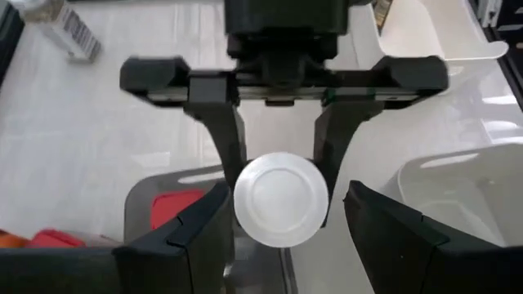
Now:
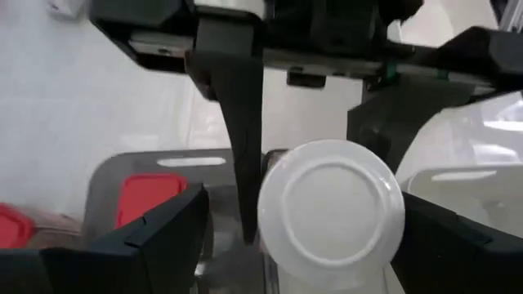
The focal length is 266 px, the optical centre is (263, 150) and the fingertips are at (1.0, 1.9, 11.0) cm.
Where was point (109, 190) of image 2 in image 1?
[141, 210]
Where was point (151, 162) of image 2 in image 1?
[173, 182]
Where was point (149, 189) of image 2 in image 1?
[173, 205]
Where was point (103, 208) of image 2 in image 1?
[138, 226]
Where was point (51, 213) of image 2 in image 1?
[95, 235]
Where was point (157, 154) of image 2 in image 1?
[176, 174]
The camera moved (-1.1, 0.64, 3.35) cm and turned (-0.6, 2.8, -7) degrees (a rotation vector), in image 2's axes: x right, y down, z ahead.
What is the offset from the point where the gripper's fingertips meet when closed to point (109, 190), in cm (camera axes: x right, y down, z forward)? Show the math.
In image 1: (141, 210)
Lens distortion: small
Corrected for the turn = (141, 210) rotated by (0.6, -2.8, 7) degrees = (119, 192)
Shift in x = 119 − 109 = 10 px
Pixels from centre = 119 − 263 = -144 px
Depth = (focal length × move right − pixels from centre × move ahead) / shift = (266 × (-1.1) − (-144) × 3.35) / 10 = (-292.6 − (-482.4)) / 10 = 189.8 / 10 = 19.0 cm
Right of the camera ≈ -11.2 cm
Down from the camera ≈ 2.9 cm
Offset = (right, down, depth) − fingertips = (-11.2, 2.9, 19.0) − (1.0, 1.9, 11.0) = (-12.2, 1.0, 8.0) cm
Between the fingers? no
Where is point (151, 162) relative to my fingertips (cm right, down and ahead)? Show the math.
In image 1: (173, 182)
Lens distortion: small
Corrected for the turn = (173, 182) rotated by (0.6, -2.8, 7) degrees = (155, 168)
Shift in y = 168 − 162 = 6 px, too small to triangulate
Depth by eye ≈ 18.6 cm
Right of the camera = (x − centre x) × depth / focal length = (151 − 263) × 18.6 / 266 = -7.8 cm
Down from the camera = (y − centre y) × depth / focal length = (162 − 150) × 18.6 / 266 = 0.8 cm
Offset = (right, down, depth) − fingertips = (-7.8, 0.8, 18.6) − (1.0, 1.9, 11.0) = (-8.8, -1.1, 7.6) cm
Between the fingers? no
